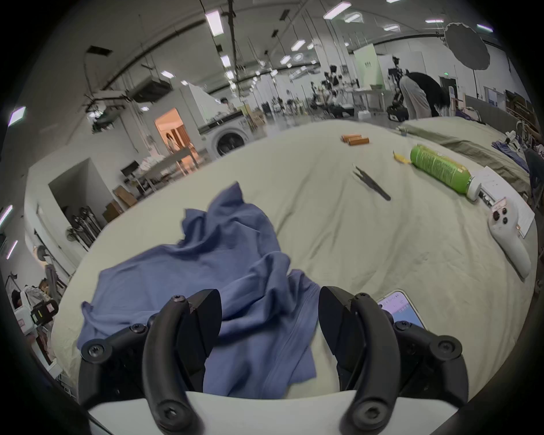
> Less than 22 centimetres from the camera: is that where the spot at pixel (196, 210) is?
No
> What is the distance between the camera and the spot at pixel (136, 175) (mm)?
Its depth is about 4424 millimetres.
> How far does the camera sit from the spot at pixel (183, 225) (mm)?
309 millimetres or so.
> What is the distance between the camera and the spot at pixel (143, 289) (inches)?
Approximately 9.6 inches.
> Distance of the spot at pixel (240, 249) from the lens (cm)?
I'd say 23.7 centimetres.
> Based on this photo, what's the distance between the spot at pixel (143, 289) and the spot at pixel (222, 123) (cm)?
~192.2 centimetres
